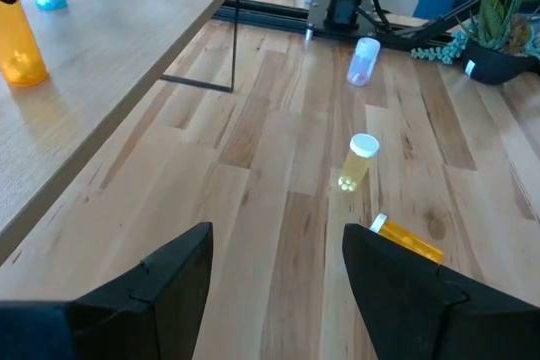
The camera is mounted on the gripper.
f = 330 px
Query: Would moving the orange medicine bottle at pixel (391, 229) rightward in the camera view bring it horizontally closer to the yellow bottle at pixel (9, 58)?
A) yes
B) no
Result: B)
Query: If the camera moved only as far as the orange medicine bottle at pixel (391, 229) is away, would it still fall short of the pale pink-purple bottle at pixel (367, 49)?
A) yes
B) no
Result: A)
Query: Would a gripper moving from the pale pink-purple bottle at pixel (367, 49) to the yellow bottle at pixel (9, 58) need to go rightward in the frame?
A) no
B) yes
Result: A)
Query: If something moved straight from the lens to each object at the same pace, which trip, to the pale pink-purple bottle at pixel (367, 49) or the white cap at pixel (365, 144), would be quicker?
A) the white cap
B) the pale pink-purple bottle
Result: A)
